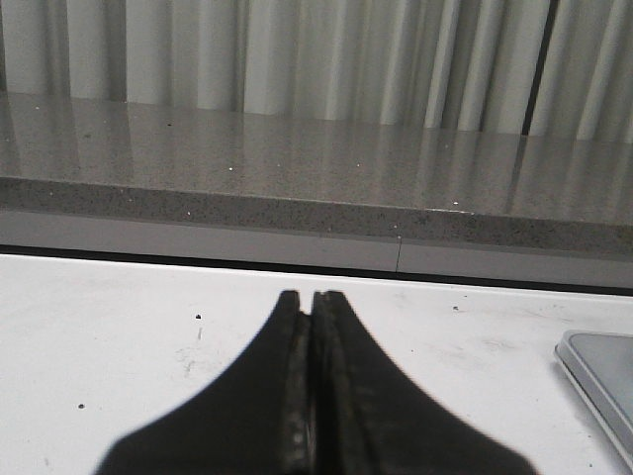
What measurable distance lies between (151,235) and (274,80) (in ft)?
2.071

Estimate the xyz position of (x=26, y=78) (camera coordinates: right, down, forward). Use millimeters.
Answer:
(-653, -307, 1097)

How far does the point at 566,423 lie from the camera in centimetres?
38.7

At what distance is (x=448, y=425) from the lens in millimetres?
66

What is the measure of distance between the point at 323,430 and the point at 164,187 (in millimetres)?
522

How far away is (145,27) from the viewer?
3.476 ft

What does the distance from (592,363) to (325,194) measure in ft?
1.065

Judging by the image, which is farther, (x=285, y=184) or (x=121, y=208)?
(x=285, y=184)

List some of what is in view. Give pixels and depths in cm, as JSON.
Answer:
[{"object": "scale", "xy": [603, 380], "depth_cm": 38.2}]

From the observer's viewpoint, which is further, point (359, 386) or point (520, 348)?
point (520, 348)

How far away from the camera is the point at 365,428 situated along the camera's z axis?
6.5cm

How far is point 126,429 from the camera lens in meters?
0.346

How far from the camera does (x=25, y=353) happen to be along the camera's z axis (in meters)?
0.413

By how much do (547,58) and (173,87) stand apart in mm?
866

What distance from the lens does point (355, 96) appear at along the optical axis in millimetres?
1153

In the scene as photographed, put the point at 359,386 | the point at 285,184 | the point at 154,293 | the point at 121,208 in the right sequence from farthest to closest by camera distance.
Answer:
1. the point at 285,184
2. the point at 121,208
3. the point at 154,293
4. the point at 359,386

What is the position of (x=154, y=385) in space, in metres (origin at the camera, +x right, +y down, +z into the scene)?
(-0.130, 0.136, 0.390)

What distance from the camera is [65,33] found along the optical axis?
1090 millimetres
